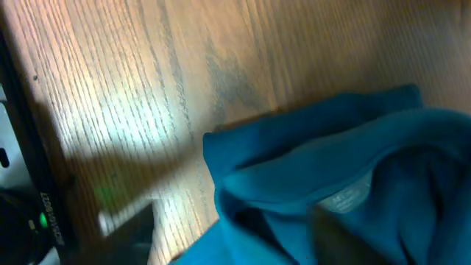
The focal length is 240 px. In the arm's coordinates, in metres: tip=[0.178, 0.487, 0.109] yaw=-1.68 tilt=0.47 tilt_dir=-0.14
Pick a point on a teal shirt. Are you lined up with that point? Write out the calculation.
Teal shirt: pixel (331, 162)
Where the gripper would land: (231, 176)
Gap right in the image ≈ 0.067 m
Gap up in the image ≈ 0.017 m
Image right, in the arm's axes = (cos(yaw), sin(yaw)) = (cos(-1.68), sin(-1.68)) = (-0.109, -0.994)
Image up, in the arm's axes = (-sin(yaw), cos(yaw)) = (0.994, -0.109)
Move = gap right × image right + gap up × image up = 0.067 × (-0.109, -0.994) + 0.017 × (0.994, -0.109) = (0.010, -0.068) m
Goal = tip + move = (0.178, 0.487) + (0.010, -0.068) = (0.188, 0.419) m
Distance to move = √(0.010² + (-0.068)²) = 0.069 m
Lined up (within 0.02 m)? 0.069 ≥ 0.02, so no
